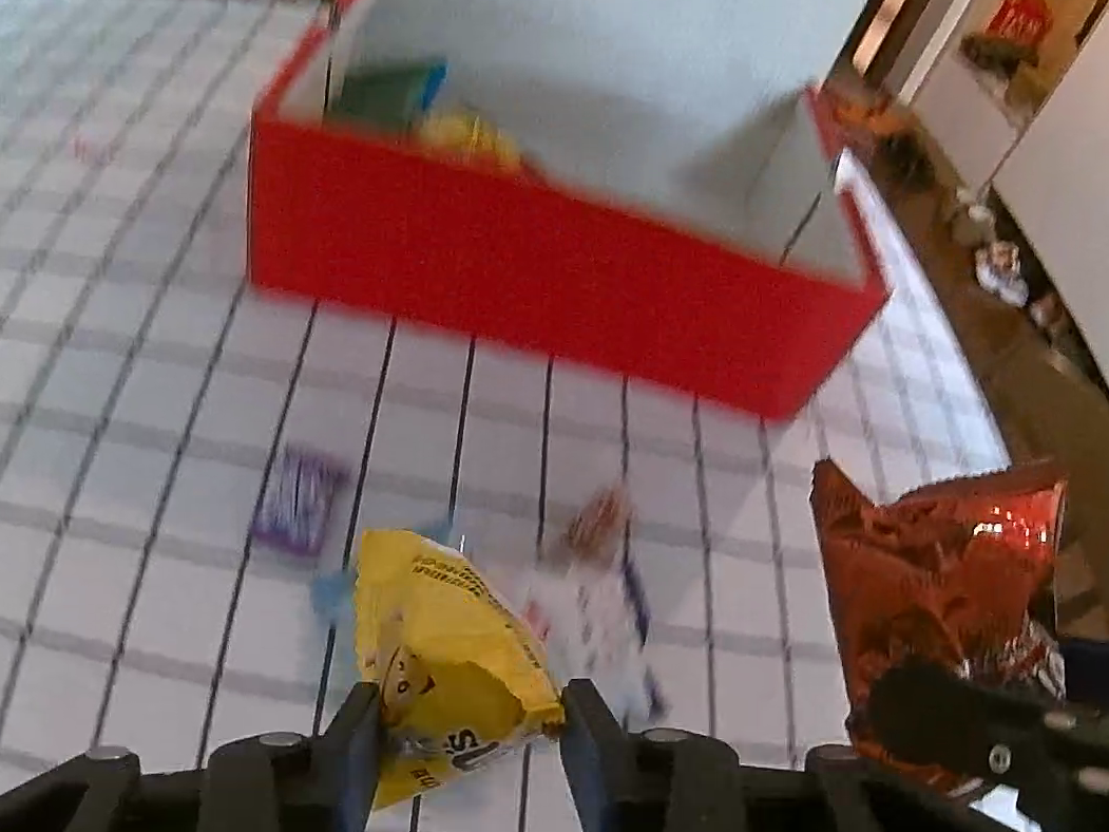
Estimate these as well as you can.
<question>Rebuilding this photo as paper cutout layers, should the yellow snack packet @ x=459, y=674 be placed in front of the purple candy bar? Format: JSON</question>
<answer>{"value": "yes"}</answer>
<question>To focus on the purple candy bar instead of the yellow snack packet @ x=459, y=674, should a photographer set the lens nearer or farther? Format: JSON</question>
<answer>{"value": "farther"}</answer>
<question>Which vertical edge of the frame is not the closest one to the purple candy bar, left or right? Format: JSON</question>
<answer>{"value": "right"}</answer>
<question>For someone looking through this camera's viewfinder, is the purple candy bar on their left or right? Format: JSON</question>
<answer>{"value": "left"}</answer>
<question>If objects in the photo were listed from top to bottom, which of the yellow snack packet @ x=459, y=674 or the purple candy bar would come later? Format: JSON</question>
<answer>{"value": "the yellow snack packet"}</answer>
